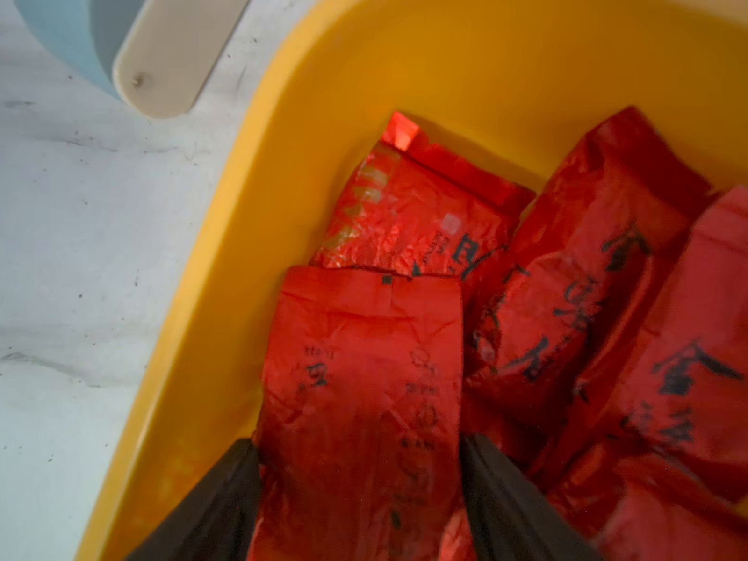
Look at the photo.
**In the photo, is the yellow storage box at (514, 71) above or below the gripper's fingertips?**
above

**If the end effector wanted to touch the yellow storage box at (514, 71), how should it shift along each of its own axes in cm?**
right: 4.2 centimetres, up: 9.6 centimetres, forward: 3.7 centimetres

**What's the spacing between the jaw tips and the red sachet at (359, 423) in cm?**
about 1.8 centimetres

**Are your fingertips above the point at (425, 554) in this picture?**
yes

